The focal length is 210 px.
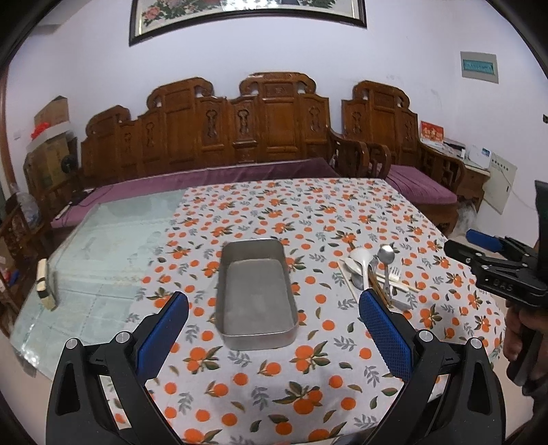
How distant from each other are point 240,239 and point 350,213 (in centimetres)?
33.6

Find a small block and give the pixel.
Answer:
(46, 284)

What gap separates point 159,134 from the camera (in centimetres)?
124.3

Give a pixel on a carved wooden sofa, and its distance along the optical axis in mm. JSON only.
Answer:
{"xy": [240, 137], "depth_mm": 1304}

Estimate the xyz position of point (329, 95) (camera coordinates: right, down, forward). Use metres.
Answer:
(0.403, -0.985, 1.236)

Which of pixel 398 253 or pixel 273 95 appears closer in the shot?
pixel 398 253

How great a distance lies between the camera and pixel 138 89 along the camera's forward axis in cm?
107.4

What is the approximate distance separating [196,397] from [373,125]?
5.667 ft

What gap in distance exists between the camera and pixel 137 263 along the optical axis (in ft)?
1.486

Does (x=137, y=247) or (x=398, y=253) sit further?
(x=137, y=247)

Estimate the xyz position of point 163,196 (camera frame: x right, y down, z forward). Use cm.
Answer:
(-43.7, -14.2, 74.5)

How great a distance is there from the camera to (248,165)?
51.72 inches

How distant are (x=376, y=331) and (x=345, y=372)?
23.0cm

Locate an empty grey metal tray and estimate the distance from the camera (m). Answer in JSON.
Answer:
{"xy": [257, 294], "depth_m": 0.377}

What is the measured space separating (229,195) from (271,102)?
0.915m

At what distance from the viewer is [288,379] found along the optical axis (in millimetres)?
248

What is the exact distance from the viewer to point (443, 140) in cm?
126.8

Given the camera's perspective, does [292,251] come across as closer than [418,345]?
No

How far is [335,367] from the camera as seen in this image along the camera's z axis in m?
0.257

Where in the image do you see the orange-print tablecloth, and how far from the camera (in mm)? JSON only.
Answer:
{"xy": [308, 212], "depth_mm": 608}

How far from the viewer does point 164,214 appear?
63.9cm
